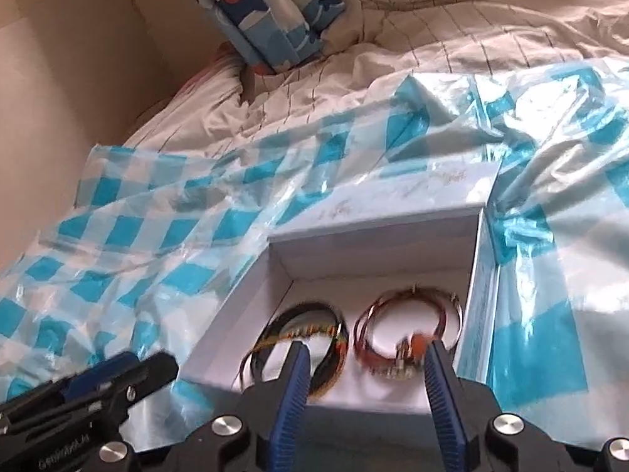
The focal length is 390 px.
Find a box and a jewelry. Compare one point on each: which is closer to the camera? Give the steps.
Box: at (377, 236), depth: about 27.2 cm
Jewelry: at (409, 358), depth: about 20.6 cm
Comparison: 20.6 < 27.2
Closer to the camera: jewelry
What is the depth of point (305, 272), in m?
0.321
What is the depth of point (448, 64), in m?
0.484
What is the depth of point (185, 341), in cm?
30.1
